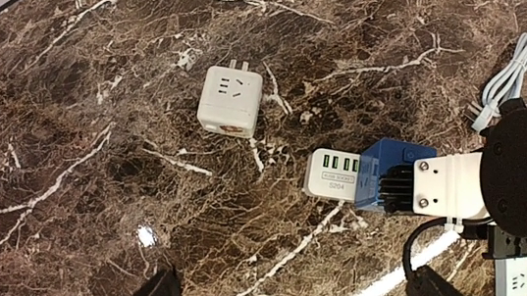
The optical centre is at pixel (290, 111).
**Estimate the camera-relative 3D coordinates of the blue cube socket. Units: mm. Axes: x right, y down, z forward.**
(86, 37, 287)

**Estimate the camera-relative 3D coordinates of the white cube adapter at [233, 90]. Units: mm. Axes: x right, y down, z forward.**
(-56, -20, 325)

**camera frame (x right, y down, z forward): where is the power strip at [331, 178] relative to the fingertip point, in mm?**
(38, 15, 244)

